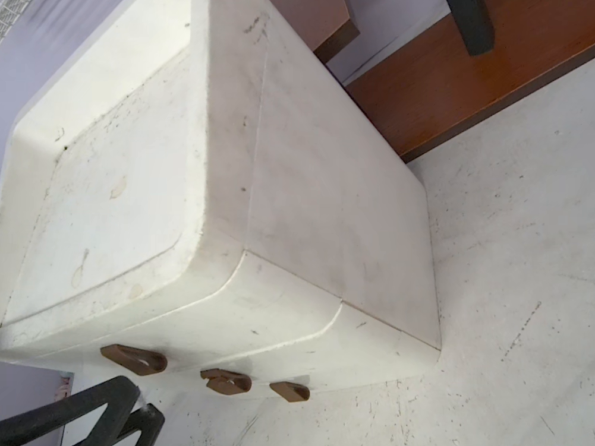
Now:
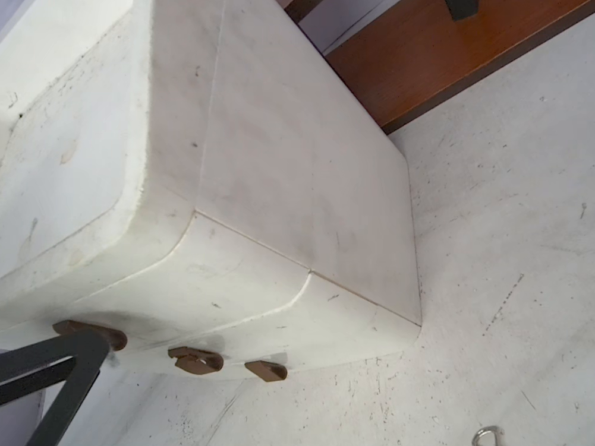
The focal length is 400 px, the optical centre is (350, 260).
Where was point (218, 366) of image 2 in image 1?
[246, 387]
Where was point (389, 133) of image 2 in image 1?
[408, 162]
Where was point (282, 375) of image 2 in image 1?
[305, 396]
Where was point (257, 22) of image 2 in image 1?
[293, 70]
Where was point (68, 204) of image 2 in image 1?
[120, 237]
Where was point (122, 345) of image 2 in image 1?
[161, 367]
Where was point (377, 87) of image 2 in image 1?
[396, 118]
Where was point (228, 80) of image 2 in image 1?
[270, 126]
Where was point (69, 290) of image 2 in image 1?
[124, 318]
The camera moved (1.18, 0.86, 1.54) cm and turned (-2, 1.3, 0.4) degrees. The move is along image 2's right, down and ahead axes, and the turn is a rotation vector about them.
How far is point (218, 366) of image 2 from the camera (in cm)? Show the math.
Match in image 1: (246, 387)
Lens distortion: small, but non-square pixels can throw off triangulation
Depth by eye: about 31.6 cm
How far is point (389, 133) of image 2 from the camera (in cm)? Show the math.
Match in image 1: (408, 162)
Lens distortion: small, but non-square pixels can throw off triangulation
Depth by eye: about 43.0 cm
